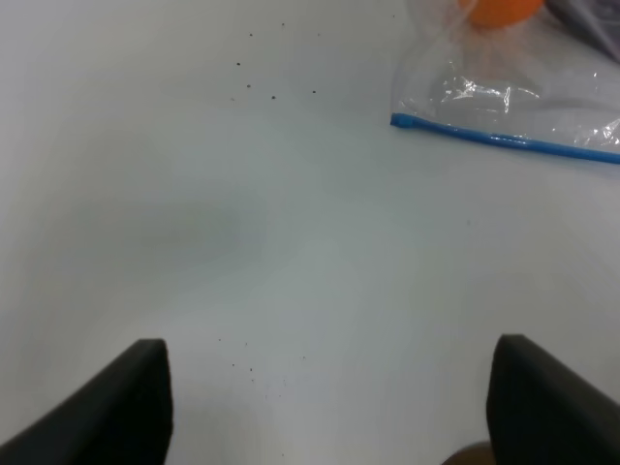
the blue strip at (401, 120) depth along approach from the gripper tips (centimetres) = 35.7
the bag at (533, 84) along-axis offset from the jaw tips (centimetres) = 39.5
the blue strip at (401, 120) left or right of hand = right
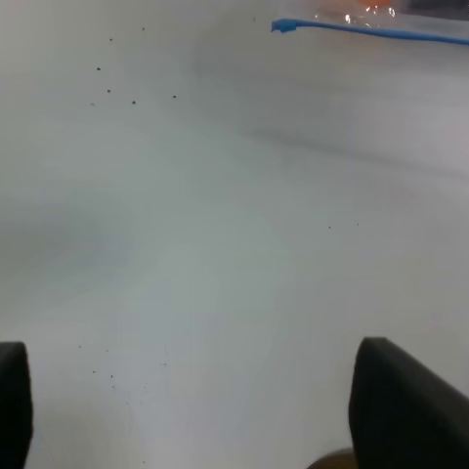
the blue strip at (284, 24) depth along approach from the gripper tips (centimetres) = 43.6
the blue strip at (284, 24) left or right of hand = right
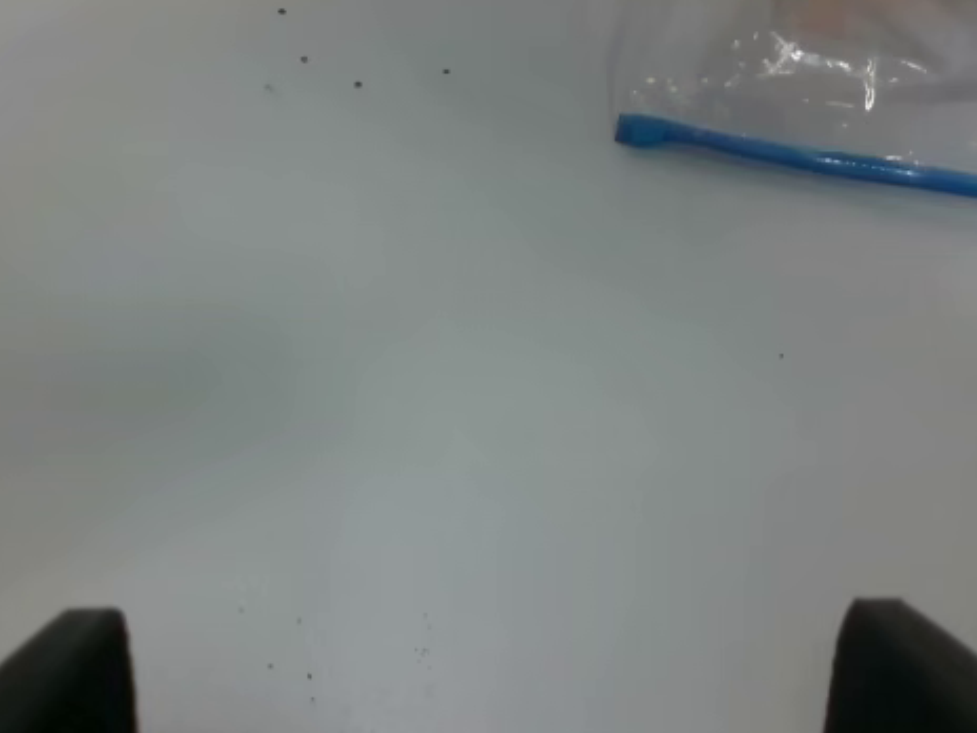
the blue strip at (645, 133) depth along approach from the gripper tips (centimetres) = 35.7
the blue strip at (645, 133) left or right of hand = right
